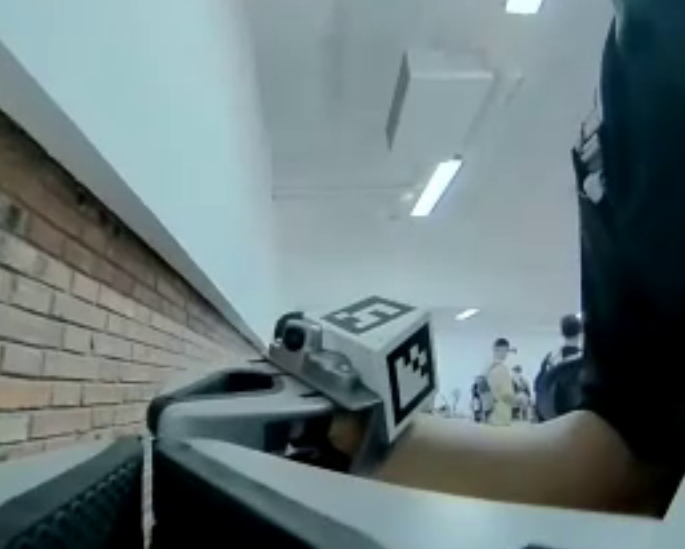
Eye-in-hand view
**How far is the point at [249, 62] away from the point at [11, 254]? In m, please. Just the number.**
2.36

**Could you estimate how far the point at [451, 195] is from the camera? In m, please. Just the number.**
4.84

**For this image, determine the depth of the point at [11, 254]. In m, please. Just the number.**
0.48

